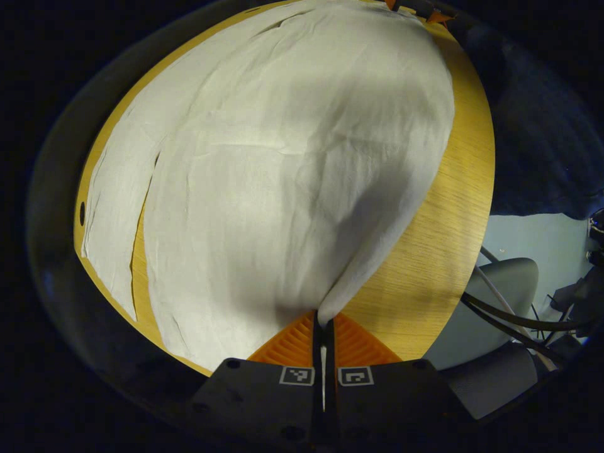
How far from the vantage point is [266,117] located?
12.8cm

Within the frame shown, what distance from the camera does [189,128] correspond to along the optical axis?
0.142 metres

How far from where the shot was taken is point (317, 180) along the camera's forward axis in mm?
122

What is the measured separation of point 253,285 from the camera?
0.136 metres

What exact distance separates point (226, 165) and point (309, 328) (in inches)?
5.38

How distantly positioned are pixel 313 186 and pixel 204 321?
0.160 metres

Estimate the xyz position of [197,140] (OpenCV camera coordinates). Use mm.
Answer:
(-91, -81, 140)

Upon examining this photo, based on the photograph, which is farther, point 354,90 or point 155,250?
point 155,250

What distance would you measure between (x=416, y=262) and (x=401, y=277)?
15 mm

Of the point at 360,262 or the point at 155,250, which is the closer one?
the point at 360,262

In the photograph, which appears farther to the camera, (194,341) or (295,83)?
(194,341)

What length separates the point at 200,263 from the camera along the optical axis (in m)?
0.143

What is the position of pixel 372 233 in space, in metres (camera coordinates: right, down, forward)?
(0.043, 0.005, 0.117)

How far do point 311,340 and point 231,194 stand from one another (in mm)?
117

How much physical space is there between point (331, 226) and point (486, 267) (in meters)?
0.594

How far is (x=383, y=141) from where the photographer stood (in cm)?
11.3

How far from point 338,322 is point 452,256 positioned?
0.090 m

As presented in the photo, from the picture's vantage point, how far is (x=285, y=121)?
0.126 metres

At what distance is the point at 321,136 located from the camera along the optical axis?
4.81 inches

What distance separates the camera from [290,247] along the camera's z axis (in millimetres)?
129

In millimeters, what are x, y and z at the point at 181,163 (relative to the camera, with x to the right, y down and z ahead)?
(-105, -61, 143)
